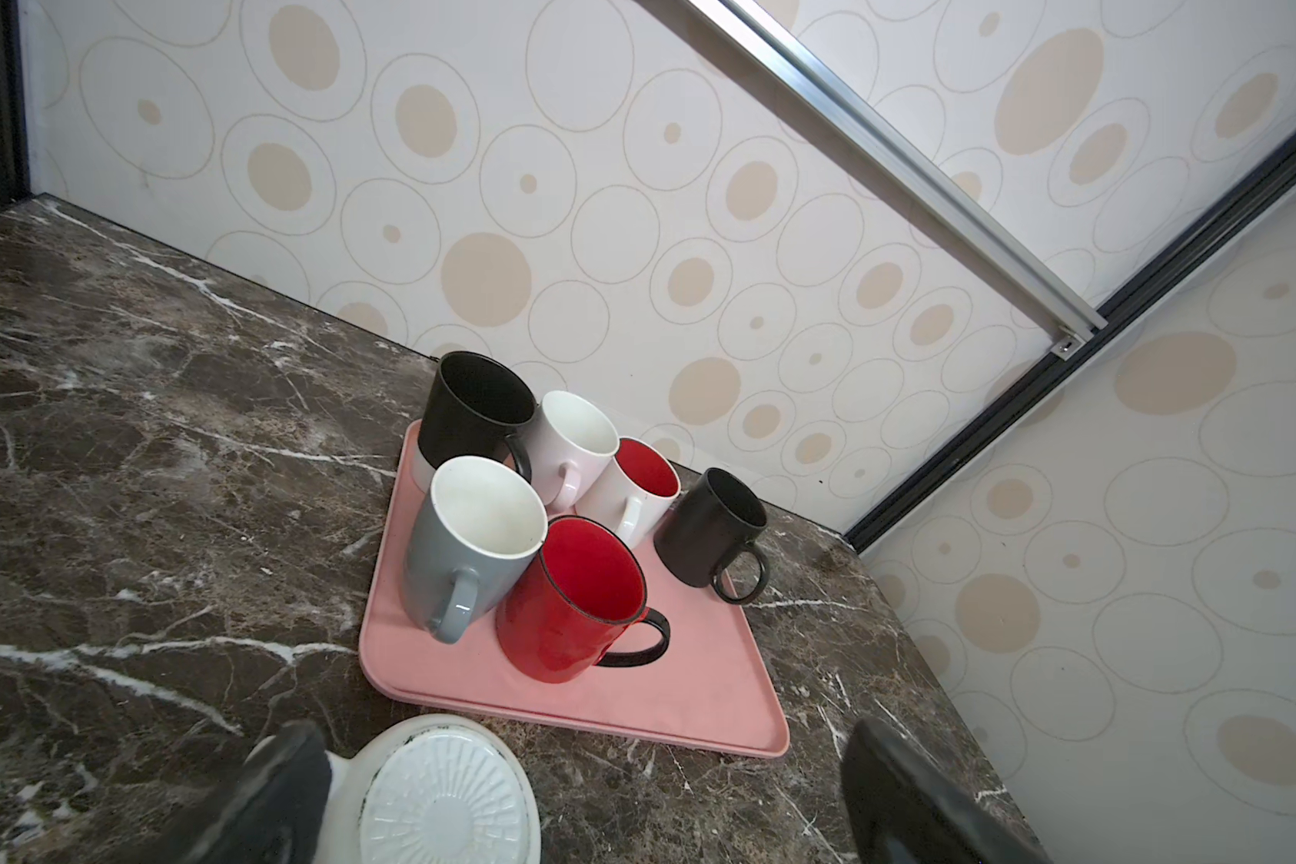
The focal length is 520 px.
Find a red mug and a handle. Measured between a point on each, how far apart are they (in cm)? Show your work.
Red mug: pixel (594, 569), depth ≈ 40.9 cm
Handle: pixel (619, 659), depth ≈ 39.5 cm
Offset in the image plane ≈ 6.4 cm
Depth offset = 40.9 - 39.5 = 1.4 cm
Distance = √(offset in the image plane² + depth offset²) = √(6.4² + 1.4²) = 6.6 cm
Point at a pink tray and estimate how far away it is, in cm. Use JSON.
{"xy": [702, 698], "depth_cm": 45.3}
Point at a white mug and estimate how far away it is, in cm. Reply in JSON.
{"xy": [629, 496], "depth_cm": 48.7}
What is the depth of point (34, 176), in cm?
49.1
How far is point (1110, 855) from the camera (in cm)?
57.3
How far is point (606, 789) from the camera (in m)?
0.354
